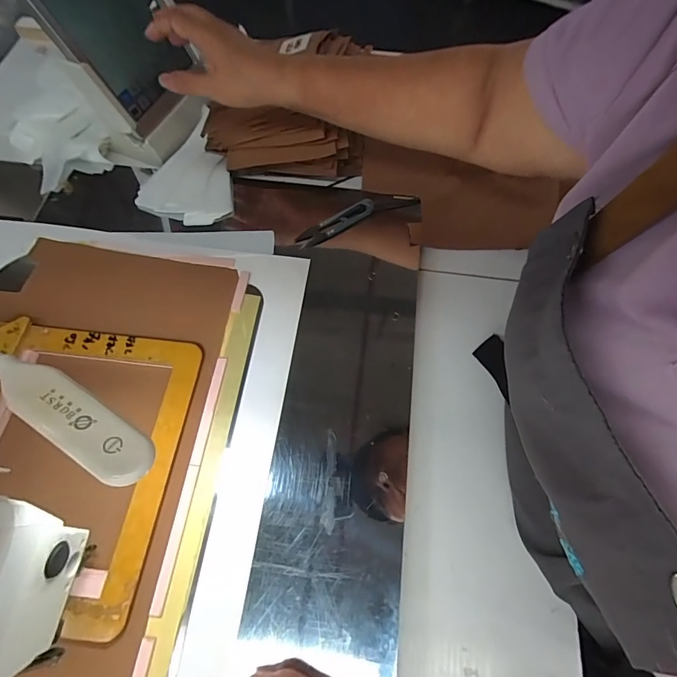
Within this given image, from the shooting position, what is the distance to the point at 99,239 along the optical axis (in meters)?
0.459

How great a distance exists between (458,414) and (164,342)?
30.2cm

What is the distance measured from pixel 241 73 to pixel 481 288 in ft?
1.106

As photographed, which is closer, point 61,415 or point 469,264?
point 61,415

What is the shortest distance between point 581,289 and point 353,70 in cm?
30.2

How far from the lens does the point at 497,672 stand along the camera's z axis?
1.102 feet

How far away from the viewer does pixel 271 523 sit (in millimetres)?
358

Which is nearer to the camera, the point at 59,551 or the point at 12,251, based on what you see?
the point at 59,551

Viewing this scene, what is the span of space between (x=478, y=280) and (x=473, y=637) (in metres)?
0.341

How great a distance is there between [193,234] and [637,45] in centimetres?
42.6

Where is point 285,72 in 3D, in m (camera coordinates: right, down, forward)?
(-0.051, -0.260, 0.374)

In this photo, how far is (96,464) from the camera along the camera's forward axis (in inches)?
8.57

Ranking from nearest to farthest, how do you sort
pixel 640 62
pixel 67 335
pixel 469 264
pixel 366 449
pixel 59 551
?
pixel 640 62 < pixel 59 551 < pixel 67 335 < pixel 469 264 < pixel 366 449

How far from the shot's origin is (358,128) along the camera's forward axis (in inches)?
15.93

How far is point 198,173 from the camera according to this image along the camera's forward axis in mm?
505

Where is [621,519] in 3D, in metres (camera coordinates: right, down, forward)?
(0.128, 0.081, 0.184)

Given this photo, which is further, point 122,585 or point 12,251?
point 12,251

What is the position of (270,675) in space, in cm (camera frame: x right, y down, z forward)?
(-4.8, 24.1, 31.0)

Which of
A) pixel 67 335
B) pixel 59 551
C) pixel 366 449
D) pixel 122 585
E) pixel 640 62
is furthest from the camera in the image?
pixel 366 449

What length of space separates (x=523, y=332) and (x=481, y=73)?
9.52 inches

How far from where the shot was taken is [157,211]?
48.0 cm

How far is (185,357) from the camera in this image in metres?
0.403

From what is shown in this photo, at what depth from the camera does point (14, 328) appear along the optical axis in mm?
407
